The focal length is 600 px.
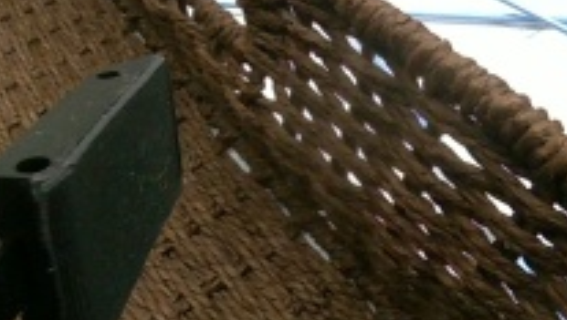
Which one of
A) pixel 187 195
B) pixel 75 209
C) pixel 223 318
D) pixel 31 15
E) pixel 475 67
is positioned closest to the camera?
pixel 75 209

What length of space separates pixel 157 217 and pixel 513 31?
0.843ft

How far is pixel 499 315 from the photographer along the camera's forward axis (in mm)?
141

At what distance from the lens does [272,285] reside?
0.22 meters

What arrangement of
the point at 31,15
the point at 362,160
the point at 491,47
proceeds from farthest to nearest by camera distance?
the point at 31,15
the point at 491,47
the point at 362,160

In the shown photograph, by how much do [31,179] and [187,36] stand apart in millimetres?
180

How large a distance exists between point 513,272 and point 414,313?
66 mm

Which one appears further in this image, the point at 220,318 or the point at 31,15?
the point at 31,15

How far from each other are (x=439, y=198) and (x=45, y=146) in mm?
93

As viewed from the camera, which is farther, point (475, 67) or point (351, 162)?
point (351, 162)

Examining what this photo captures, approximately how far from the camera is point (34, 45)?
1.024 ft

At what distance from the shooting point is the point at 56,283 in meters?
0.07

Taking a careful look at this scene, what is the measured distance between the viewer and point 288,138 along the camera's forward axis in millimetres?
201

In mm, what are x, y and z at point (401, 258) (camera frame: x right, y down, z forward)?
(34, 28, 170)

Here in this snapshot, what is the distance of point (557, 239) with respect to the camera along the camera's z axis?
4.47 inches

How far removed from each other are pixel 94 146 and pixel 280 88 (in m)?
0.12

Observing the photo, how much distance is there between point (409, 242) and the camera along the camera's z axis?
0.16 metres

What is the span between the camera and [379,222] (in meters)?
0.17

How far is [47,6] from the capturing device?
329 millimetres

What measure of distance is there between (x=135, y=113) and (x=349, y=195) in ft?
0.33

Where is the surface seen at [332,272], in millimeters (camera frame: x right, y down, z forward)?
(19, 41, 218)

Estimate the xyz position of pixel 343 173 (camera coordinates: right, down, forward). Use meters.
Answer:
(0.019, 0.004, 0.180)
